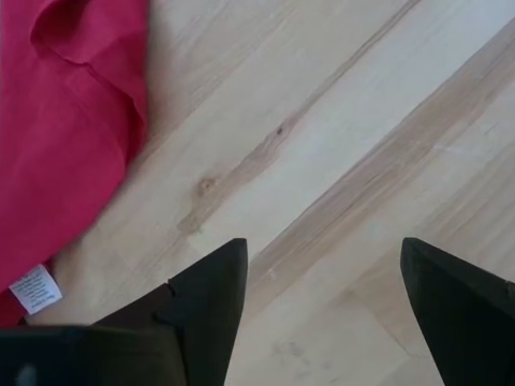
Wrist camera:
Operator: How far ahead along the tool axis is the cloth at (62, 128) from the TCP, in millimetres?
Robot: 132 millimetres ahead.
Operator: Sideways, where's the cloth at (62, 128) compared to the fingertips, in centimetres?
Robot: Probably 16.4 centimetres to the left.
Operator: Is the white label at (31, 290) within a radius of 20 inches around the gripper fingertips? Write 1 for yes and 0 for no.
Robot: 1
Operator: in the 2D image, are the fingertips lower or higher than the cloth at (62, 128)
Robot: In the 2D image, the fingertips appear lower than the cloth at (62, 128).
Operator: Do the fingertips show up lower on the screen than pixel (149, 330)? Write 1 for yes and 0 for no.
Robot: 0.
